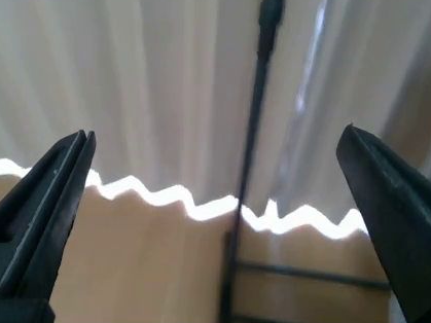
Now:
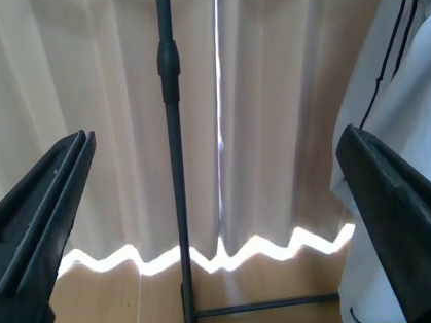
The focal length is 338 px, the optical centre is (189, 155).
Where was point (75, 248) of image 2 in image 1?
[131, 175]
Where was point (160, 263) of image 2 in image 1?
[209, 211]
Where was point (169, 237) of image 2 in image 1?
[225, 187]
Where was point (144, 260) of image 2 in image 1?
[195, 203]
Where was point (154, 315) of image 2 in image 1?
[195, 255]
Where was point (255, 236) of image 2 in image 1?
[307, 205]
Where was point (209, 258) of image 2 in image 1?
[257, 215]
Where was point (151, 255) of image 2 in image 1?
[202, 200]
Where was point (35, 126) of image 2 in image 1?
[116, 53]
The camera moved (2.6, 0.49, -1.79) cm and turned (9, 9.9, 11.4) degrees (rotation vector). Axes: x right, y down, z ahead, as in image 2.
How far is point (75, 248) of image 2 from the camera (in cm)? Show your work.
Same point in image 1: (131, 175)
Lens distortion: small
Without the rotation = (131, 175) rotated by (-9, -9.9, -11.4) degrees = (77, 249)
Disparity in x = 77 - 75 = 2 px, too small to triangulate
Depth by eye: about 119.3 cm
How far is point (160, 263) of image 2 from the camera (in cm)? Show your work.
Same point in image 1: (209, 211)
Lens distortion: small
Without the rotation = (209, 211) rotated by (-9, -9.9, -11.4) degrees = (167, 268)
Disparity in x = 167 - 160 = 7 px, too small to triangulate
Depth by eye: about 120.0 cm
